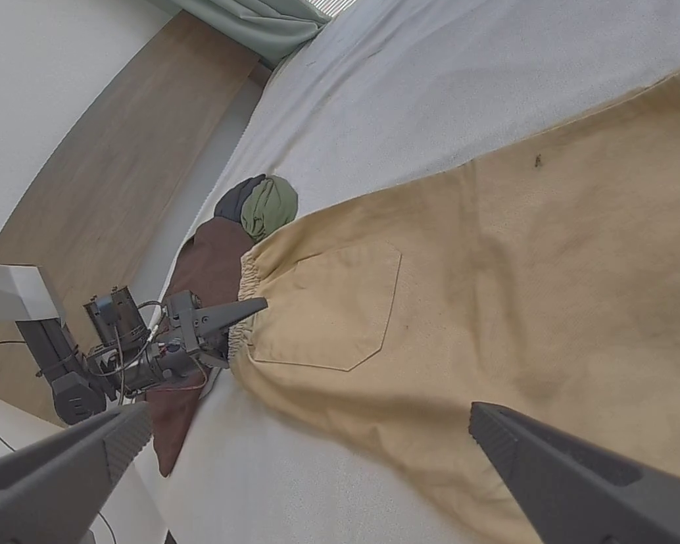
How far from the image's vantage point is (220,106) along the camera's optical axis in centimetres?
112.5

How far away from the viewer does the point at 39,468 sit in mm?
46

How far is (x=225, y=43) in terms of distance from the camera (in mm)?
1160

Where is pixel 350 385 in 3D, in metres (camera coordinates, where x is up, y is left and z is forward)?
(-0.080, -0.008, 0.239)

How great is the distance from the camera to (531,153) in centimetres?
22.5

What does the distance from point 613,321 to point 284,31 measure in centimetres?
134.2

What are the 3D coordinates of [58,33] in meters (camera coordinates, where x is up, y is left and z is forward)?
(0.814, 0.970, 0.769)

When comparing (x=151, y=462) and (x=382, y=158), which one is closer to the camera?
(x=382, y=158)

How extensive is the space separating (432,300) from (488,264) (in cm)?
5.0

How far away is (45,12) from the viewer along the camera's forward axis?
2.389 ft

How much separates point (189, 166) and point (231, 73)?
468 mm

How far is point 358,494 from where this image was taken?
0.738 ft

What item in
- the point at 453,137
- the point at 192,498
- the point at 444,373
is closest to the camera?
the point at 444,373

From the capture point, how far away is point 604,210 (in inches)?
7.01

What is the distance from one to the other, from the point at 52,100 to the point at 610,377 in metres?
1.343

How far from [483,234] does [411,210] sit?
75 millimetres

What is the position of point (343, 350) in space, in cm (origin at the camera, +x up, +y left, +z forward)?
(-6.1, -0.3, 26.2)

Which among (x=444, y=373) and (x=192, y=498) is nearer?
(x=444, y=373)

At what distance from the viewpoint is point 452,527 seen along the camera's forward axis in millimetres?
170

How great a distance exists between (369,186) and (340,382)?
0.749 feet

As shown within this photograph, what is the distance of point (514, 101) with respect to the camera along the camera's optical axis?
26.8 cm

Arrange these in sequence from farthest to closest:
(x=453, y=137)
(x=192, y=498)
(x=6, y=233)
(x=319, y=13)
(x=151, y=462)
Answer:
(x=319, y=13), (x=6, y=233), (x=151, y=462), (x=192, y=498), (x=453, y=137)

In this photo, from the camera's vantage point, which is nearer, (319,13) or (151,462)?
(151,462)
